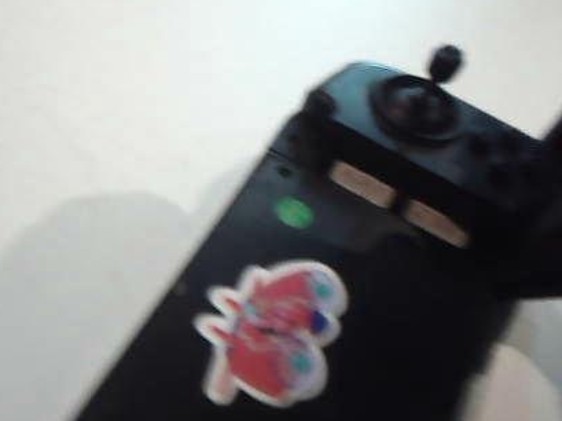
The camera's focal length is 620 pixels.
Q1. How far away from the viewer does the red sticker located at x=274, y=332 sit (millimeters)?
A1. 153 millimeters

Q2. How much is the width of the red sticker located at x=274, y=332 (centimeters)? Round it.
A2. 4 centimeters

